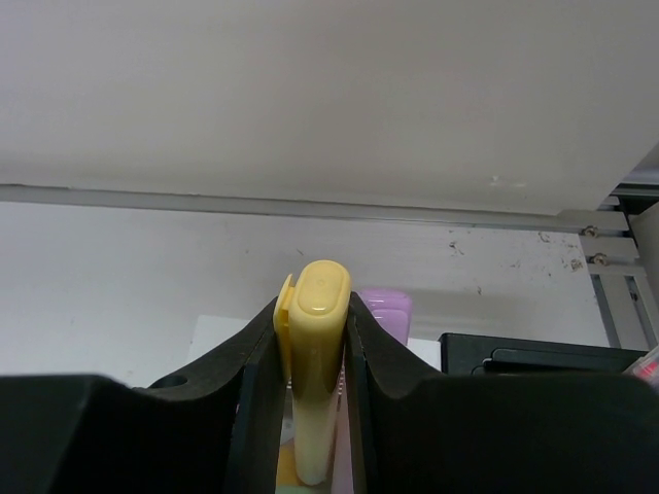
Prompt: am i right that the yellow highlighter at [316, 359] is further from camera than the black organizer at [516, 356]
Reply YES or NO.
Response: NO

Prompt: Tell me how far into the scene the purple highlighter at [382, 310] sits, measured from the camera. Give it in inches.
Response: 7.1

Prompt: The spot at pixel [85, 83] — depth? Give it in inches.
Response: 11.5

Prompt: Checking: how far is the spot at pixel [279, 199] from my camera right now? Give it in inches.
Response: 15.2

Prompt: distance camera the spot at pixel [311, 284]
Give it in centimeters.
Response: 12.1

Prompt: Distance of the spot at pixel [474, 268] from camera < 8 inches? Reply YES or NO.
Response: NO

